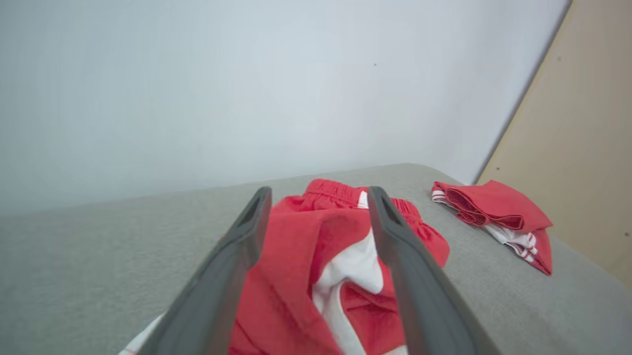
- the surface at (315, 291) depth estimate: 0.159 meters
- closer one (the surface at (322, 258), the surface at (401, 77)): The surface at (322, 258)
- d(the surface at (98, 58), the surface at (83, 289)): 0.297 meters
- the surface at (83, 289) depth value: 0.160 meters
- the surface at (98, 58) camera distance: 0.304 meters
